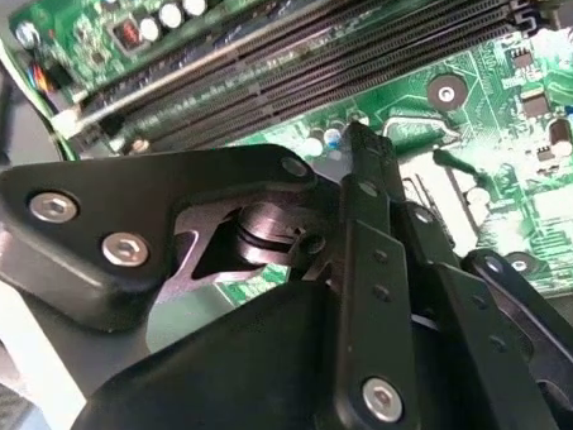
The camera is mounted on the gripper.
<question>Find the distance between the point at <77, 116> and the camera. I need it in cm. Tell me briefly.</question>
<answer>About 16.5 centimetres.</answer>
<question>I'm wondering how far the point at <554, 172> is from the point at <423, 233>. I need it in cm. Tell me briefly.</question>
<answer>Somewhere around 6.9 centimetres.</answer>
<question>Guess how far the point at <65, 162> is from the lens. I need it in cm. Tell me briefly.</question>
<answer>Close to 8.5 centimetres.</answer>
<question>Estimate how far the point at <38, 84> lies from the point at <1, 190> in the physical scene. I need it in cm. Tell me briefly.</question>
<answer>It's about 10.7 centimetres.</answer>
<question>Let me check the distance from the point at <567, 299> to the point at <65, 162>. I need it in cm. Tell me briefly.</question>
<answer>Best guess: 18.0 centimetres.</answer>
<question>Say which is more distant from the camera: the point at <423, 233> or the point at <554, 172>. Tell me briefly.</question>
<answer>The point at <554, 172> is farther.</answer>
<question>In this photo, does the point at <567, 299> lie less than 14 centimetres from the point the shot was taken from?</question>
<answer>no</answer>
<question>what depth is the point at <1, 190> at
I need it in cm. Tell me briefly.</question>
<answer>The point at <1, 190> sits about 7.5 centimetres away.</answer>
